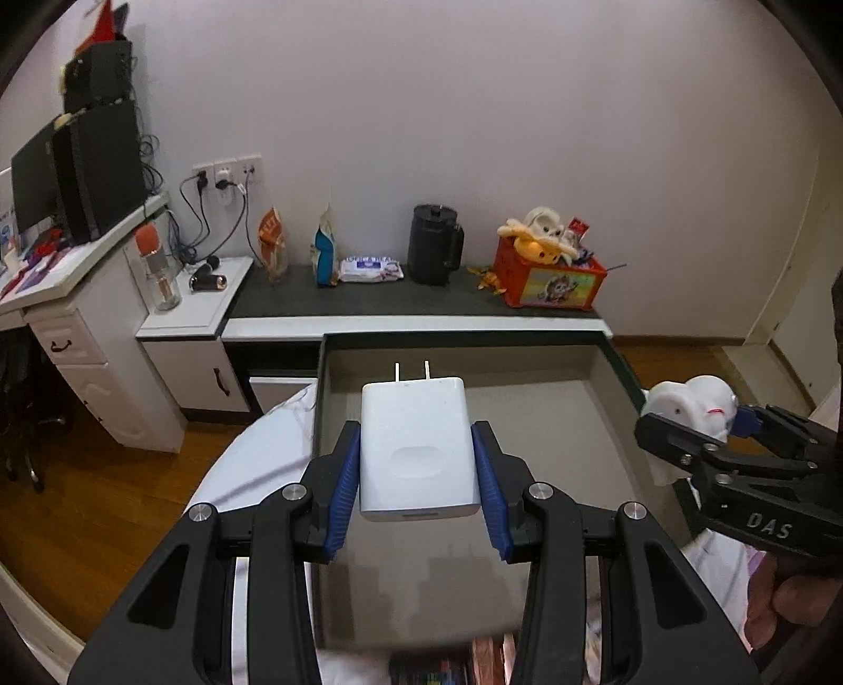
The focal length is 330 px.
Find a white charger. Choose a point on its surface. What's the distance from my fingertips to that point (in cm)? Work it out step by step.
Where the fingertips would meet: pixel (413, 431), depth ≈ 13.1 cm
White charger: pixel (417, 448), depth ≈ 10.7 cm
Ahead = object depth - fingertip depth = 10.7 - 13.1 = -2.4 cm
Right of the fingertips ≈ 0.1 cm
Down from the fingertips ≈ 0.0 cm
Total distance = sqrt(ahead^2 + right^2 + down^2) = sqrt((-2.4)^2 + 0.1^2 + 0.0^2) = 2.4 cm
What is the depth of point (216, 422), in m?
1.001
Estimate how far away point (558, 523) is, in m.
0.062
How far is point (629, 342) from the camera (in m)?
1.504
